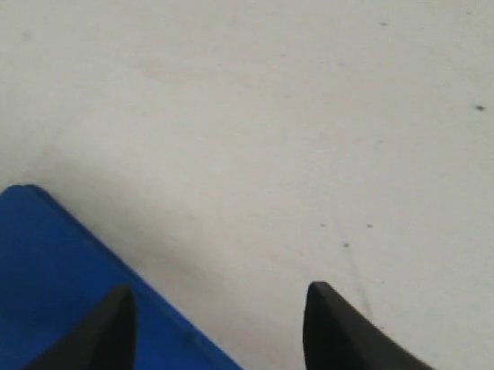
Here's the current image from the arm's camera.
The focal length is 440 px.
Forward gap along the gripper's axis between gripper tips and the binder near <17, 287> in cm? 1.7cm in the pointing direction.
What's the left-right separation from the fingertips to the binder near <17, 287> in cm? That's 6.2cm to the left.
